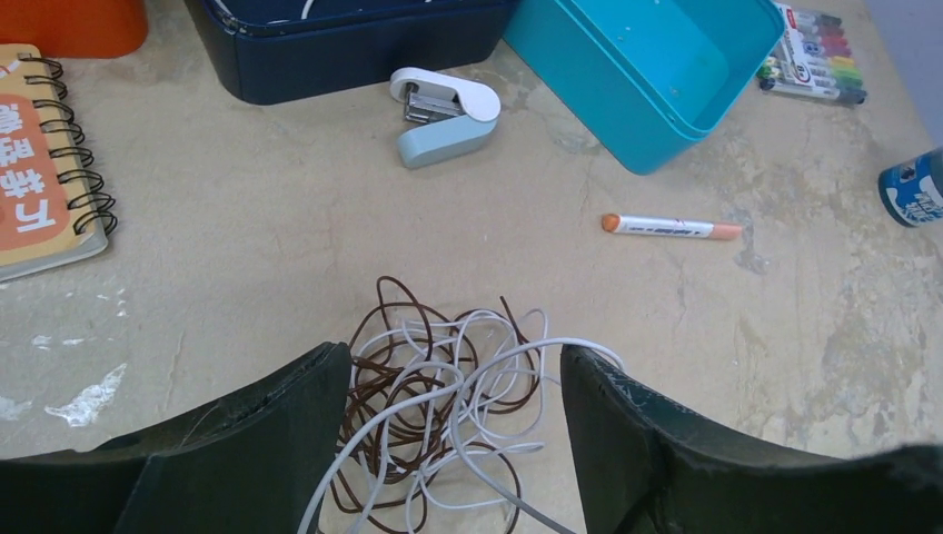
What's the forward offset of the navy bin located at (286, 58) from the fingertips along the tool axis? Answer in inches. 6.3 inches
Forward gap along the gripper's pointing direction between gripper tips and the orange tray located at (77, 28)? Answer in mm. 154 millimetres
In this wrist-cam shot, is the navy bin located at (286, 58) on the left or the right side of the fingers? left
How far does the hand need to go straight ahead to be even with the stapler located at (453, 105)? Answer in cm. 18.9 centimetres
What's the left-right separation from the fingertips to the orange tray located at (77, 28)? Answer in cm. left by 18.2 centimetres
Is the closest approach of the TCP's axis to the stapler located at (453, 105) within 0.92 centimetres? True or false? false
